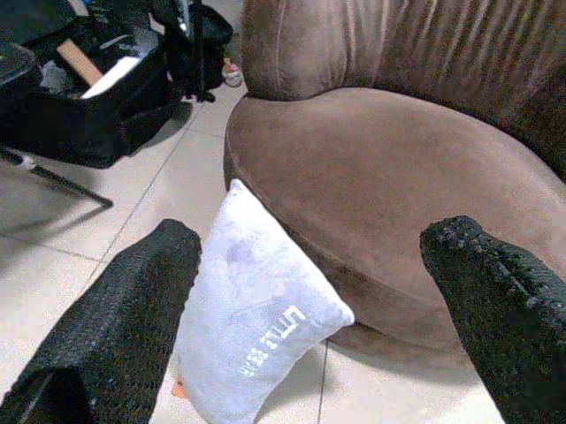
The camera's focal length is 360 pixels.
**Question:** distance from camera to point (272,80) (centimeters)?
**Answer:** approximately 68.8 centimeters

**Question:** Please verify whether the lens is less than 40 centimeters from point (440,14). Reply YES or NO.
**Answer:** NO

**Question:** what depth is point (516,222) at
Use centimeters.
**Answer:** approximately 54.2 centimeters

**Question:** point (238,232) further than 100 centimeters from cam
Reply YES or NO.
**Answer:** NO

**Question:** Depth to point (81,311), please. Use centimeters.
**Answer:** approximately 6.3 centimeters

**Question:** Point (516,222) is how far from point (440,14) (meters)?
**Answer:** approximately 0.461 meters

